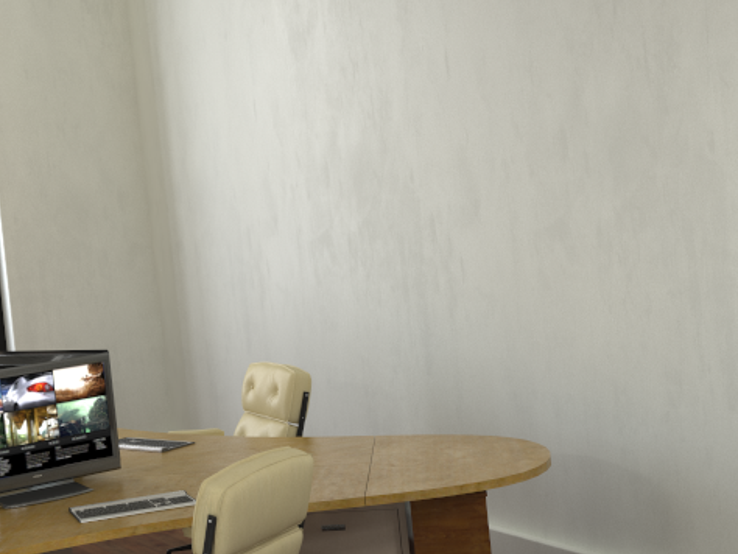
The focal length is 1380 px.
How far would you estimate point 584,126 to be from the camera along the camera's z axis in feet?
20.4

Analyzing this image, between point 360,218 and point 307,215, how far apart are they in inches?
22.4

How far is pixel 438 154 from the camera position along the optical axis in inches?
281

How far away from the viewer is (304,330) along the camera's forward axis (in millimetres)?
8468

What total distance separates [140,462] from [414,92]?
7.89ft

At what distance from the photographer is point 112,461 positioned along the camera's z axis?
587 centimetres

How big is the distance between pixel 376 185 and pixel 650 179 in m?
2.01

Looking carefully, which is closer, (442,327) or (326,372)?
(442,327)

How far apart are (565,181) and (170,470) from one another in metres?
2.17

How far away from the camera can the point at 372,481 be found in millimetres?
5505

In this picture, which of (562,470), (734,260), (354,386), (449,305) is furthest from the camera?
(354,386)

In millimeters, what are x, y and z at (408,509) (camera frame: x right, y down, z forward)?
(153, 977, 5962)

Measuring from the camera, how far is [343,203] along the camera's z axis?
7.93m

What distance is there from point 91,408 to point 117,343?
14.1ft

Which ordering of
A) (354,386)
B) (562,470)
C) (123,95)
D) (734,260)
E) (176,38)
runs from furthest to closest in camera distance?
1. (123,95)
2. (176,38)
3. (354,386)
4. (562,470)
5. (734,260)

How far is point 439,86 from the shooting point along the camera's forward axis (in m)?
7.04

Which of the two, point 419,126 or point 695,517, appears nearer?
point 695,517

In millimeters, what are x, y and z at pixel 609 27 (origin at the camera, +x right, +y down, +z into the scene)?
(982, -1048, 6030)

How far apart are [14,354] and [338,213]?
234 cm

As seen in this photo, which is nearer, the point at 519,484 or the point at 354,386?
the point at 519,484

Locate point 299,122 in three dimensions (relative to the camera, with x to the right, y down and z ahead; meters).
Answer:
(-0.41, -0.92, 8.22)

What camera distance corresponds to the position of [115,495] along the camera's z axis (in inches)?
220

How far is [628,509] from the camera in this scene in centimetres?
631
